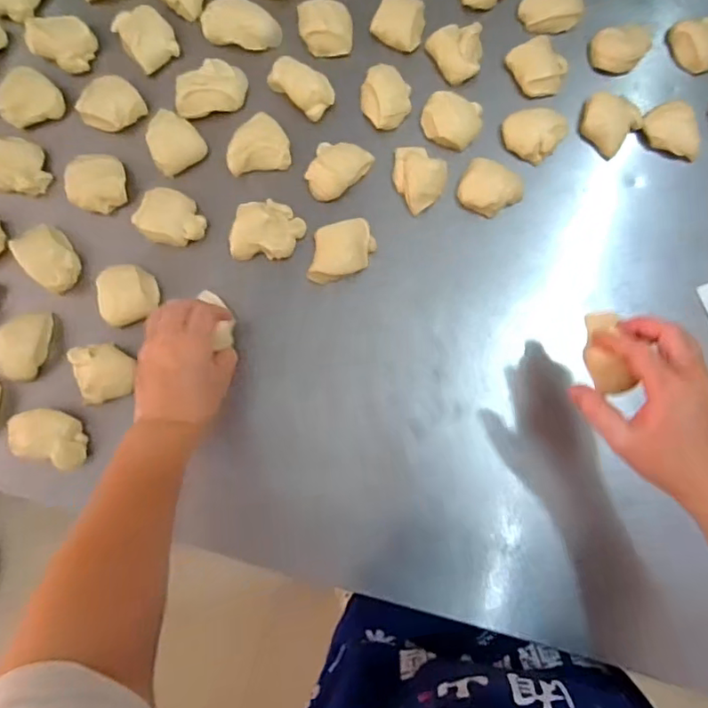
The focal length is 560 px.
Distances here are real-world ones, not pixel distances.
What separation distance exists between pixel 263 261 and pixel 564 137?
0.371 m

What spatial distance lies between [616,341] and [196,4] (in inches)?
23.52

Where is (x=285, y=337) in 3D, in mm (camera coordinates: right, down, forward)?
(-72, -19, 628)

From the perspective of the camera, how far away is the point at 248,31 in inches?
24.90

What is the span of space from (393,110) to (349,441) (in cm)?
36.9

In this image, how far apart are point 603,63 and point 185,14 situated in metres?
0.487

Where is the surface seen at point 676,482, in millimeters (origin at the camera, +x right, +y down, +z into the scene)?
(235, 94, 393)

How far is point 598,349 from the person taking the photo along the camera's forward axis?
44.3 centimetres

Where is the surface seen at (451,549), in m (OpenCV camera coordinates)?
(0.102, 0.201, 0.588)

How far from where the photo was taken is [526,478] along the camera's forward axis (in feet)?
1.935

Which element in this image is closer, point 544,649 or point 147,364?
point 147,364

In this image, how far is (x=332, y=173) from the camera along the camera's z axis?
60.1cm

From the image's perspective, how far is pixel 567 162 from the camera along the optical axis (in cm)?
61.7

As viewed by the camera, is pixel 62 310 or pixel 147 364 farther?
pixel 62 310

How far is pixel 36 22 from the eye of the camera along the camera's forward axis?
0.640 metres

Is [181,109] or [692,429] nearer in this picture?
[692,429]

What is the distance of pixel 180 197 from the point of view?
0.615m

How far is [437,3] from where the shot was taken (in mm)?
643

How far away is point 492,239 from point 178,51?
419 millimetres

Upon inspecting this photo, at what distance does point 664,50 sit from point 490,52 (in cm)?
22.2

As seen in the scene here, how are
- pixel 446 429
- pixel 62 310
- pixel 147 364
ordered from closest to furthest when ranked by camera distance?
1. pixel 147 364
2. pixel 446 429
3. pixel 62 310

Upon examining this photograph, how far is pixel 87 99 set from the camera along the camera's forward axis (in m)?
0.629

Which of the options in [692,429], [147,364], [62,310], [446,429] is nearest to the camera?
[692,429]
